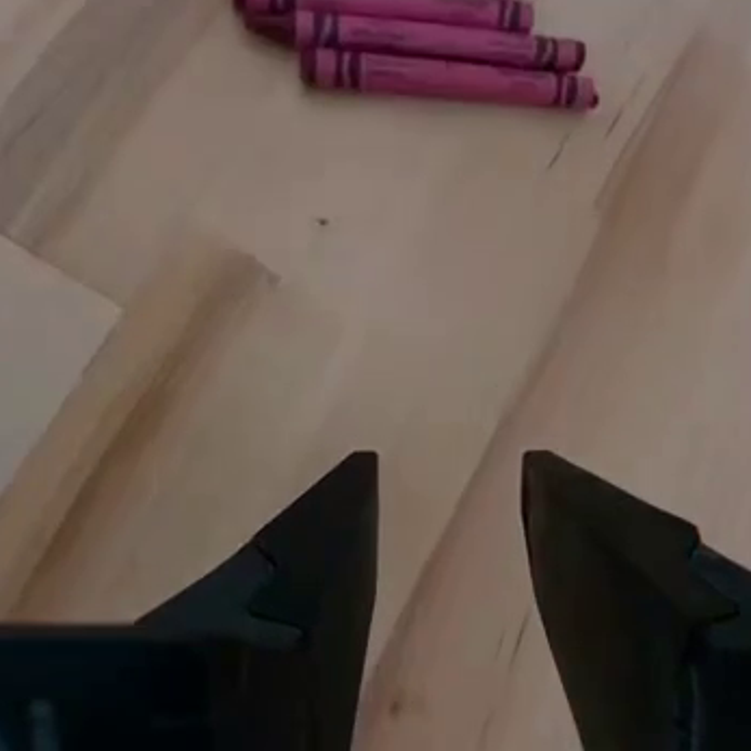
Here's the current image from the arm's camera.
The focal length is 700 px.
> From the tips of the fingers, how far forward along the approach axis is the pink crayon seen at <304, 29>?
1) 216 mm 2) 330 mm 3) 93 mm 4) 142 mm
3)
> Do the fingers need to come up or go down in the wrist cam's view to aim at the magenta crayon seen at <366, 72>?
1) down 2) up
2)
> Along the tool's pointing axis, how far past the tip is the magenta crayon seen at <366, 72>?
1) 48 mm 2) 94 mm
2)
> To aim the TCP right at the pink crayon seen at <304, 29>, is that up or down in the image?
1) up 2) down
1)
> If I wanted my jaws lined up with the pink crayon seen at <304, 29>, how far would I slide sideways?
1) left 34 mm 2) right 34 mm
1)
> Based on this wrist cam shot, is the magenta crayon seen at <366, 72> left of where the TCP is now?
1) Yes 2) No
1)
